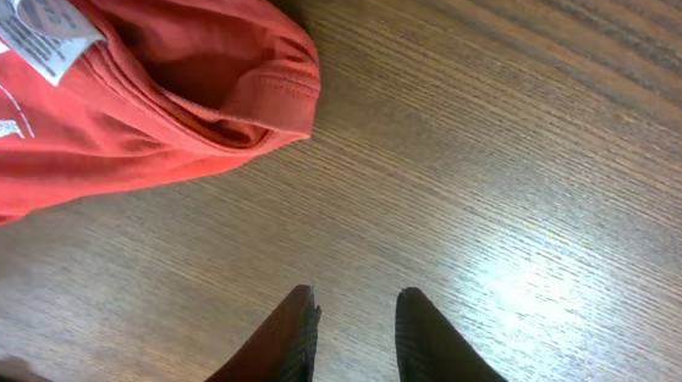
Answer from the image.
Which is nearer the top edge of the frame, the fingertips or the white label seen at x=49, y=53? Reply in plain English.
The white label seen at x=49, y=53 is nearer the top of the frame than the fingertips.

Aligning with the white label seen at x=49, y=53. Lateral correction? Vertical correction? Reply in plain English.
Lining the jaws up with the white label seen at x=49, y=53 requires a translation of 3.9 in to the left and 2.0 in up.

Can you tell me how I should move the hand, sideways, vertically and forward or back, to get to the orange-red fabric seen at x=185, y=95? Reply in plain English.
The three-part move needed to put the fingertips on the orange-red fabric is 2.5 in to the left, 1.3 in up and 2.7 in forward.

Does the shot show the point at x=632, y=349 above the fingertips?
No.

